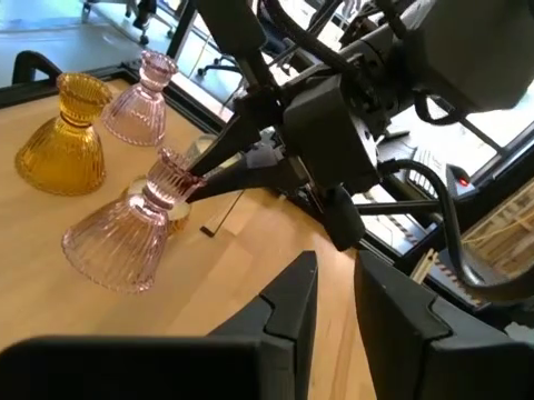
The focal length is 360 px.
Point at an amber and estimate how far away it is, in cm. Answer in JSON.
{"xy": [60, 156], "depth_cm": 29.6}
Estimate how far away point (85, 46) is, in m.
2.287
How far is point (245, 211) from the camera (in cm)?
66.9
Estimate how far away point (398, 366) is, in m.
0.070
